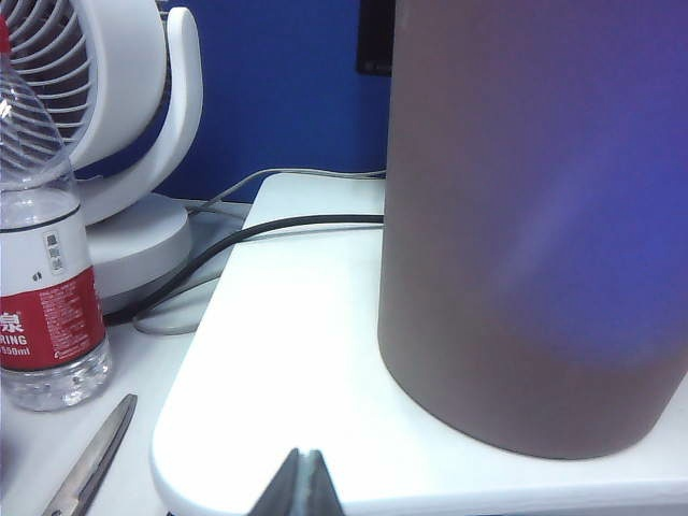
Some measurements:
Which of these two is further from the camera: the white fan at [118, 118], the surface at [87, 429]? the white fan at [118, 118]
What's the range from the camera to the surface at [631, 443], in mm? 245 mm
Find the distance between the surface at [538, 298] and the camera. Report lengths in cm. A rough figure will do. 20 cm
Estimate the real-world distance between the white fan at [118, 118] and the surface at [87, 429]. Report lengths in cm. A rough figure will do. 21 cm
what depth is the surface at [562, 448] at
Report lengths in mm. 235 mm
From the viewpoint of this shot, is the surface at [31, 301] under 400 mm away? yep
